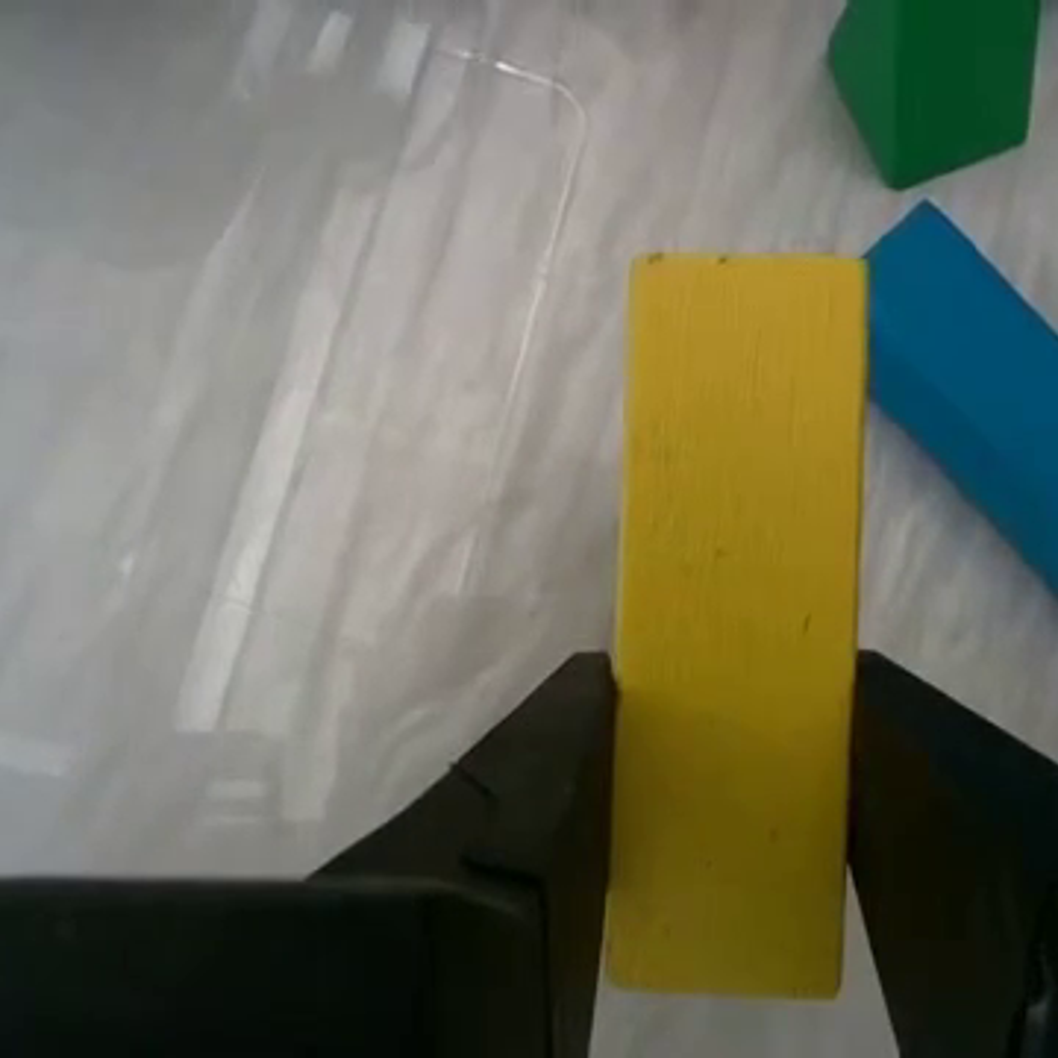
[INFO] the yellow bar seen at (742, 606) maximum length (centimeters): 7.4
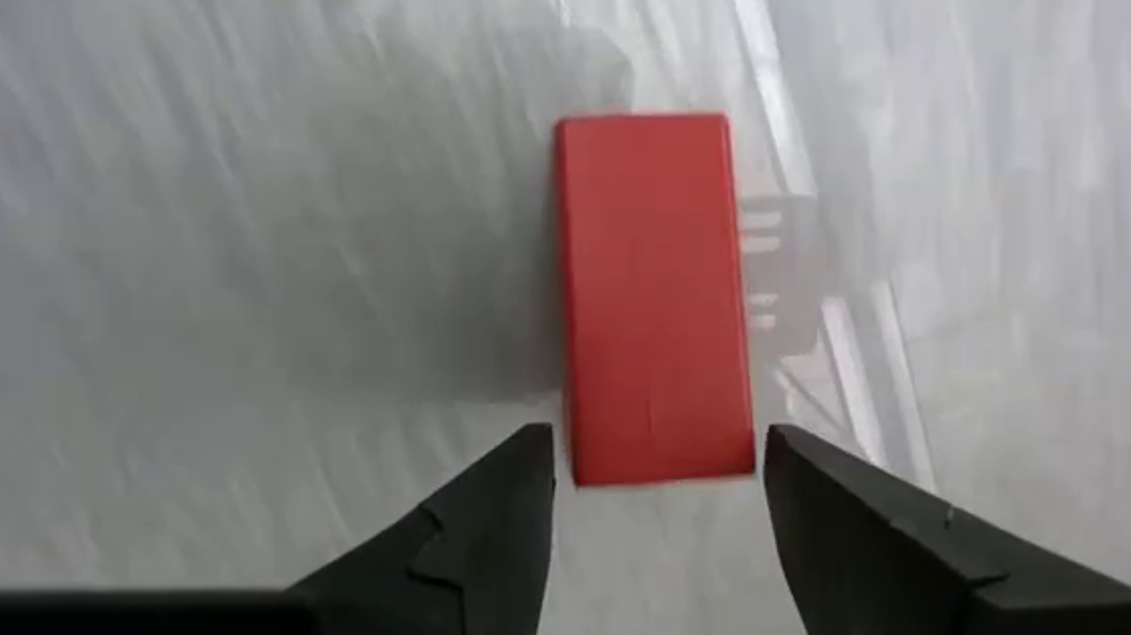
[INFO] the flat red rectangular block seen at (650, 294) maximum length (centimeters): 5.4
